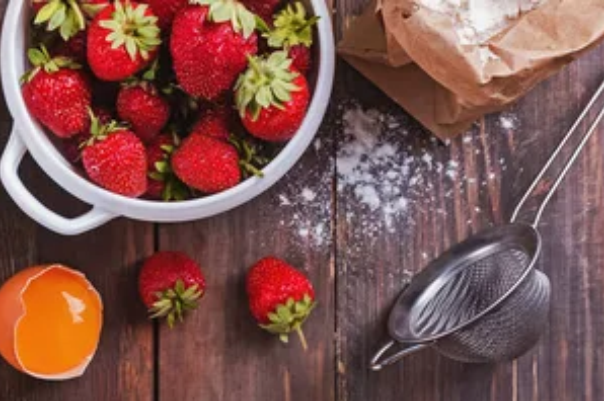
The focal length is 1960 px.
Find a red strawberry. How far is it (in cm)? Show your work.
Position in the image: (280, 298)
Endpoints: (260, 260), (305, 345)
Size in the image = √((305 - 260)² + (345 - 260)²) = 96 px
Actual size ≈ 3.7 cm
Distance from the camera = focal length · actual size / size in the image = 1960 · 3.7 / 96 = 75.5 cm
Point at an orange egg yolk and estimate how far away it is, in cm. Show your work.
Position in the image: (57, 323)
Endpoints: (45, 373), (69, 274)
Size in the image = √((69 - 45)² + (373 - 274)²) = 102 px
Actual size ≈ 3.9 cm
Distance from the camera = focal length · actual size / size in the image = 1960 · 3.9 / 102 = 74.9 cm
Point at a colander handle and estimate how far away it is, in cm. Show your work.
Position in the image: (35, 203)
Endpoints: (1, 163), (86, 231)
Size in the image = √((86 - 1)² + (231 - 163)²) = 109 px
Actual size ≈ 4.1 cm
Distance from the camera = focal length · actual size / size in the image = 1960 · 4.1 / 109 = 73.7 cm
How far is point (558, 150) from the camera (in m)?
0.78
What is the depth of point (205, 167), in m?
0.72
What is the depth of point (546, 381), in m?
0.79
